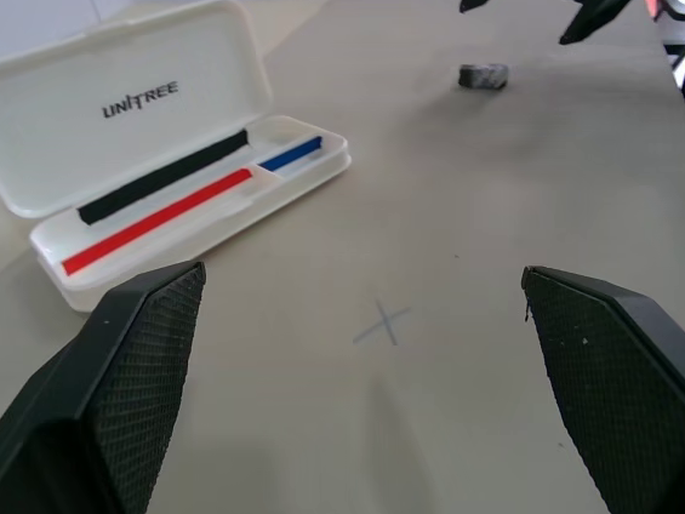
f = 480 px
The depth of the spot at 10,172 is 0.266 m.
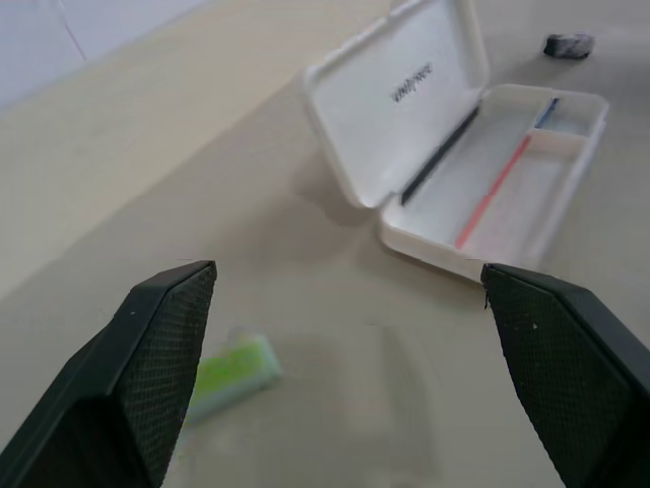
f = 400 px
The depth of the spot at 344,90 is 0.220 m.
